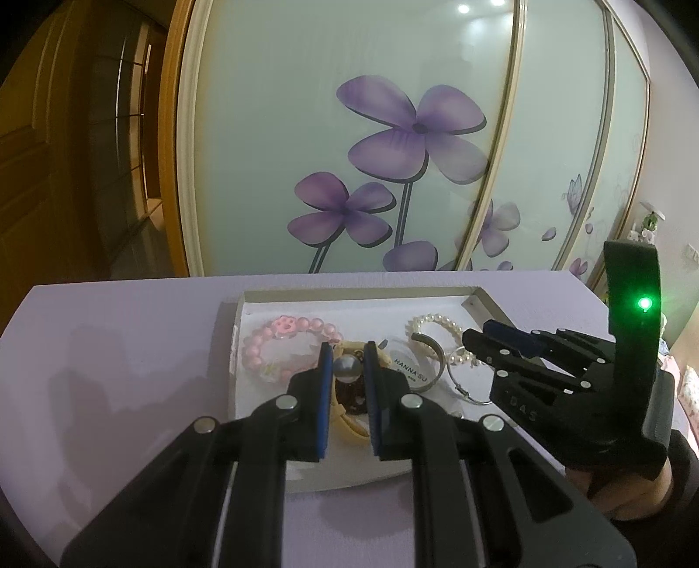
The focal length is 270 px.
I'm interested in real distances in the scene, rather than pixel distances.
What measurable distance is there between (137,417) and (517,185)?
1.096 meters

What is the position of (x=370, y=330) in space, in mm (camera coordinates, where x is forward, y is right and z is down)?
(272, 22, 47)

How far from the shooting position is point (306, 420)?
0.236 feet

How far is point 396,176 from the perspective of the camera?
63.3 centimetres

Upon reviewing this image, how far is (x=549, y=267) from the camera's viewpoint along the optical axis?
1138 millimetres

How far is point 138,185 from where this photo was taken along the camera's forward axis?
1801 mm

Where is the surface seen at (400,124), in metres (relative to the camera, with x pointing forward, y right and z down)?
(0.549, 0.123, -0.384)

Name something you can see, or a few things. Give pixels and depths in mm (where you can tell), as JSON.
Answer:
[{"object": "purple table", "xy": [109, 350]}, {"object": "grey pearl", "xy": [346, 367], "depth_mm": 119}, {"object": "white jewelry tray", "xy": [350, 299], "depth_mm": 291}, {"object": "cream bangle", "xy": [345, 415]}, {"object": "pink bead bracelet", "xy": [280, 345]}, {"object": "white pearl bracelet", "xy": [433, 323]}]

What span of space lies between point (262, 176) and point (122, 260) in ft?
6.026

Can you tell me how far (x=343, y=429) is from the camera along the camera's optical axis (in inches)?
6.39

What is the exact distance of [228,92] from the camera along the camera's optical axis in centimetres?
40.9

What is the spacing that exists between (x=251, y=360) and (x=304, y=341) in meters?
0.054

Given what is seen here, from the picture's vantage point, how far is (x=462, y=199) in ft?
2.363

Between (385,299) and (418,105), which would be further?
(418,105)

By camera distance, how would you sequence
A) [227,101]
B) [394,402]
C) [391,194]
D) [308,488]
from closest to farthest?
[394,402] → [308,488] → [227,101] → [391,194]

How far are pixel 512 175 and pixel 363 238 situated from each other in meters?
0.578

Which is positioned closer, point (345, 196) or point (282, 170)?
point (282, 170)

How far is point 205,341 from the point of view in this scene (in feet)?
0.744
